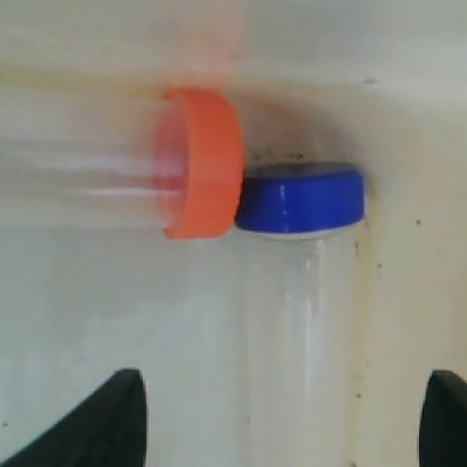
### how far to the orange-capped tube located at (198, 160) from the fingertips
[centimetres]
5.9

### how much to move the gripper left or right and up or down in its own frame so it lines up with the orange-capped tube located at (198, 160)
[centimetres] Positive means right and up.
[-2.0, 4.5]

